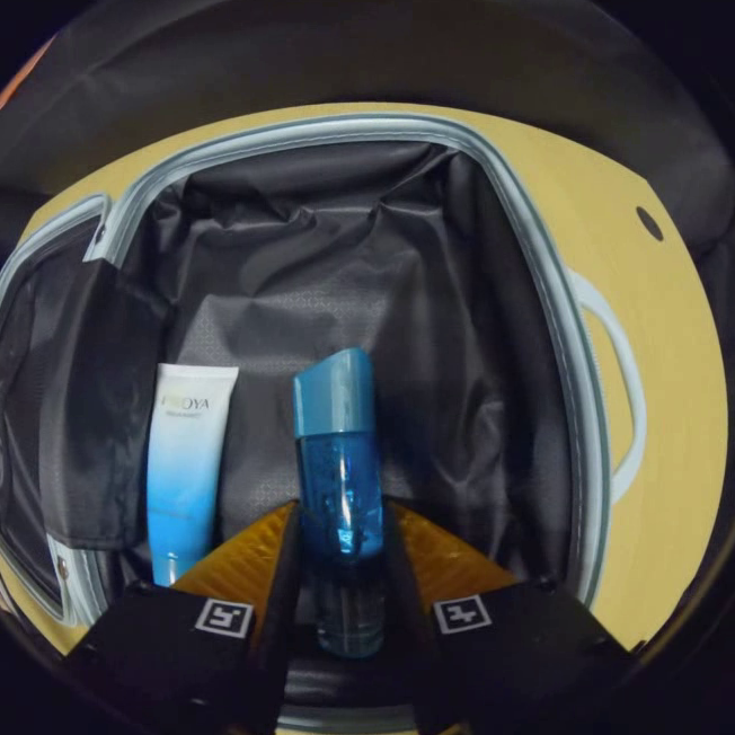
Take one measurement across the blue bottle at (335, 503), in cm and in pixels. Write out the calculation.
True size ≈ 3.0 cm
Endpoints: (301, 506), (381, 501)
Size in the image = √((381 − 301)² + (506 − 501)²) = 80 px
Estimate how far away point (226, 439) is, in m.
0.19
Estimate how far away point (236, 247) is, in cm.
22.1
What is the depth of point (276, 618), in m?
0.07
